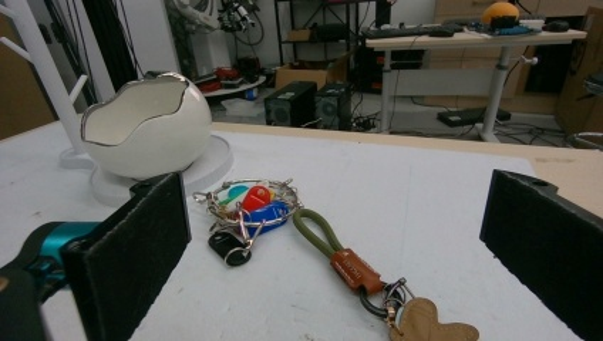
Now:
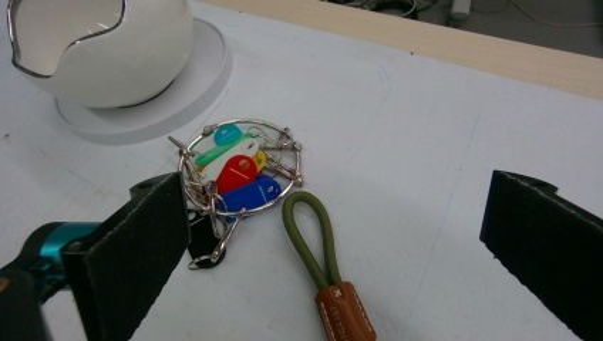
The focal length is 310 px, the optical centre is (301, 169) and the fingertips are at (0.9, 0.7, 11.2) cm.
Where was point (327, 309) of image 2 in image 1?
[341, 264]
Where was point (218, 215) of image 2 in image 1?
[245, 225]
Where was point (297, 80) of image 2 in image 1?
[285, 159]
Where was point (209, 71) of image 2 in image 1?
[219, 158]
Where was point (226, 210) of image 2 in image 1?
[251, 221]
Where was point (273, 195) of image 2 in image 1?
[283, 214]
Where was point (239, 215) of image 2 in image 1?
[261, 224]
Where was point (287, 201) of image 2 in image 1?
[295, 214]
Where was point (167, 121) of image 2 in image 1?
[189, 185]
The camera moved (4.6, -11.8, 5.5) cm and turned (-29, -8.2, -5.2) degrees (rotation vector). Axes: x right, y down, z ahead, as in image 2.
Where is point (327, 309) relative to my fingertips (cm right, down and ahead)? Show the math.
Match in image 1: (341, 264)
Lens distortion: small
With the camera's turn undone = (341, 264) rotated by (29, 8.2, 5.2) degrees = (385, 109)
Disparity in y = 109 - 309 = -200 px
Pixels from centre = 109 - 169 = -60 px
Depth = (focal length * move down - pixels from centre * move ahead) / disparity = (310 * (-11.8) - (-60) * 5.5) / (-200) = (-3658 - (-330)) / (-200) = -3328 / (-200) = 16.6 cm
Right of the camera = (x - centre x) * depth / focal length = (327 - 301) * 16.6 / 310 = 1.4 cm
Down from the camera = (y - centre y) * depth / focal length = (309 - 169) * 16.6 / 310 = 7.5 cm
Offset = (right, down, depth) - fingertips = (1.4, 7.5, 16.6) - (0.9, 0.7, 11.2) = (0.5, 6.8, 5.4) cm
Is that point where the fingertips would close? no
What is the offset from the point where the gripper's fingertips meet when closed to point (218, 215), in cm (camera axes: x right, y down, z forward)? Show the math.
Match in image 1: (245, 225)
Lens distortion: small
With the camera's turn undone = (245, 225) rotated by (29, 8.2, 5.2) degrees = (292, 61)
Disparity in y = 61 - 215 = -154 px
Pixels from centre = 61 - 169 = -108 px
Depth = (focal length * move down - pixels from centre * move ahead) / disparity = (310 * (-11.8) - (-108) * 5.5) / (-154) = (-3658 - (-594)) / (-154) = -3064 / (-154) = 19.9 cm
Right of the camera = (x - centre x) * depth / focal length = (218 - 301) * 19.9 / 310 = -5.3 cm
Down from the camera = (y - centre y) * depth / focal length = (215 - 169) * 19.9 / 310 = 3.0 cm
Offset = (right, down, depth) - fingertips = (-5.3, 3.0, 19.9) - (0.9, 0.7, 11.2) = (-6.2, 2.3, 8.7) cm
Is that point where the fingertips would close? no
